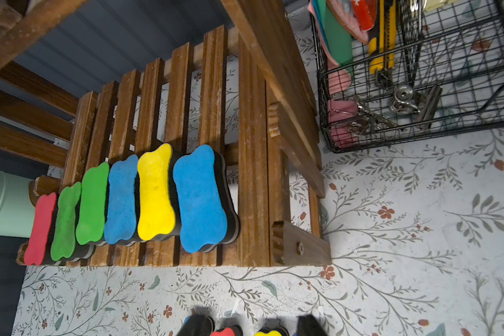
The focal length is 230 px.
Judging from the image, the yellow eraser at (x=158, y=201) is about 70 mm long.
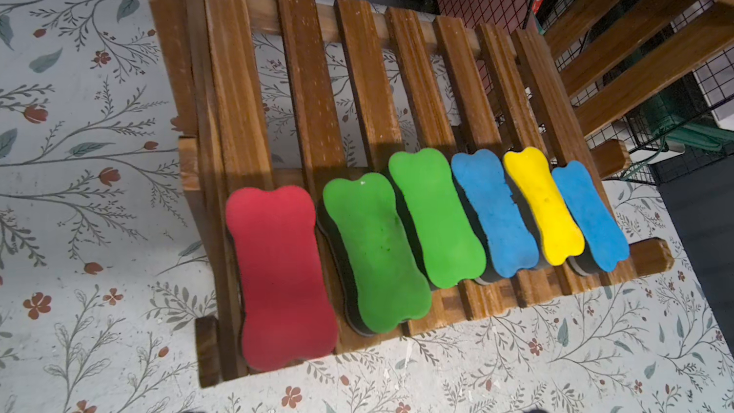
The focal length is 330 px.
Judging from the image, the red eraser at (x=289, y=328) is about 65 mm long.
